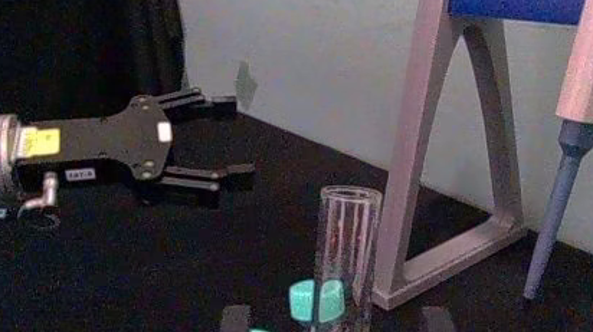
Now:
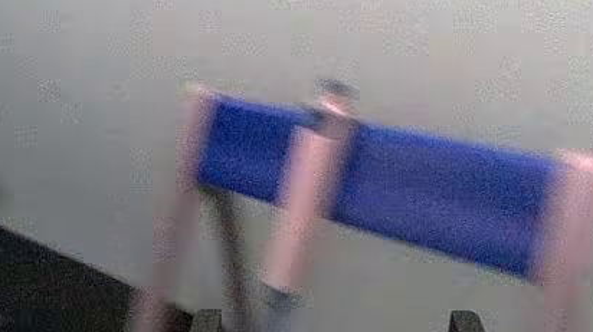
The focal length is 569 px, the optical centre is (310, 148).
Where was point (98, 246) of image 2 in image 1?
[343, 128]
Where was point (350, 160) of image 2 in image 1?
out of view
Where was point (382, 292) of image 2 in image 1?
out of view
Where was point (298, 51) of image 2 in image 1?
out of view
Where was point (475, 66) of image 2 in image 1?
out of view
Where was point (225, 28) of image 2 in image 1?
out of view
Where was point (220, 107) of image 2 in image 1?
out of view
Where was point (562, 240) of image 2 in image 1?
out of view
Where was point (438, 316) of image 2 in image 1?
out of view
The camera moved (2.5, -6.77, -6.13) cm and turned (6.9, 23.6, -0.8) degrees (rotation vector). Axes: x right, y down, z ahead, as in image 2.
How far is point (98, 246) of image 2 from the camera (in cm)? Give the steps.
Same point in image 1: (343, 128)
Lens distortion: small
Corrected for the turn = (343, 128) rotated by (-6.9, -23.6, 0.8) degrees = (99, 197)
Disparity in y = 197 - 246 = -49 px
Pixels from centre = 197 - 148 = 49 px
Depth = (focal length * move down - pixels from centre * move ahead) / disparity = (569 * (-6.77) - 49 * (-6.13)) / (-49) = (-3852.13 - (-300.37)) / (-49) = -3551.76 / (-49) = 72.5 cm
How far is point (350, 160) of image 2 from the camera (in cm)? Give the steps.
Same point in image 1: out of view, so can't triangulate
Depth: about 37.3 cm
